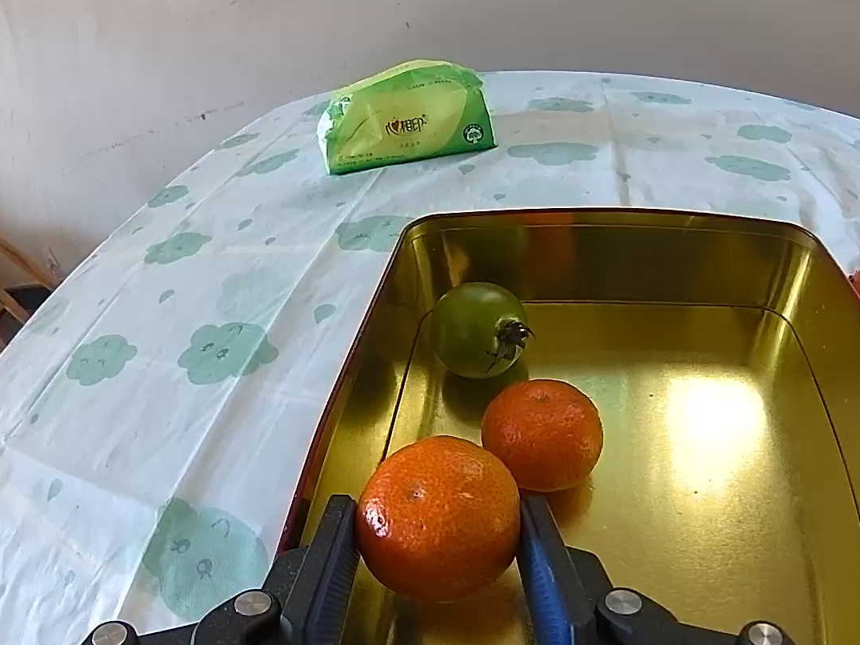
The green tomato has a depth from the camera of 17.4 cm.
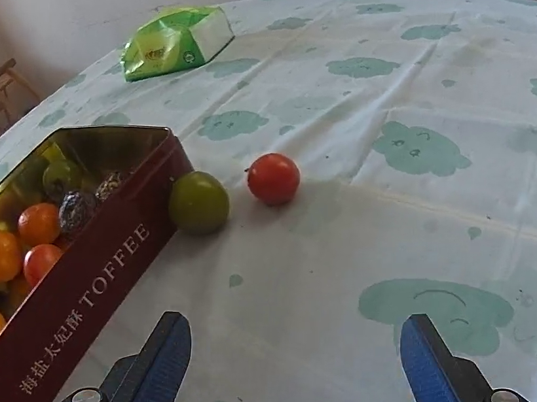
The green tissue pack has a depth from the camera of 44.2 cm.
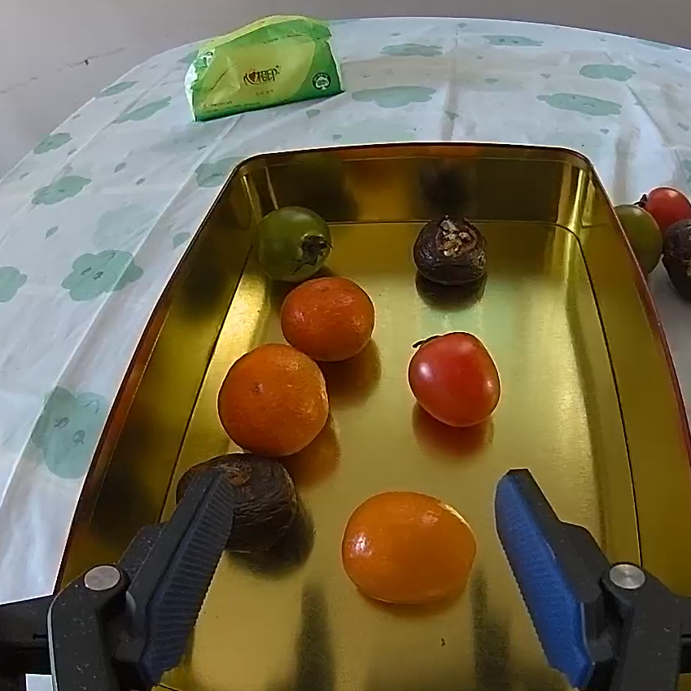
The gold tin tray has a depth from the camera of 14.5 cm.
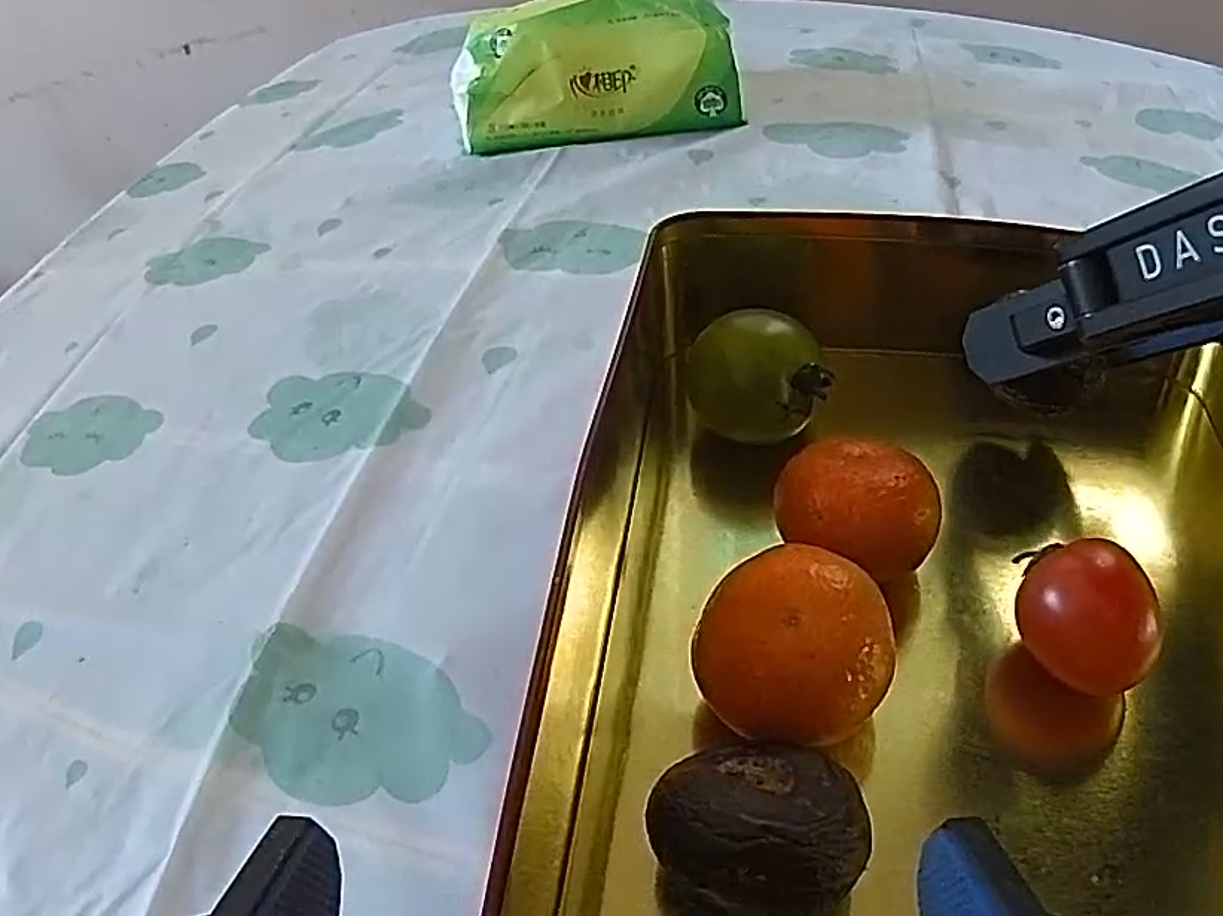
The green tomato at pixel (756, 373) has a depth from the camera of 22.5 cm.
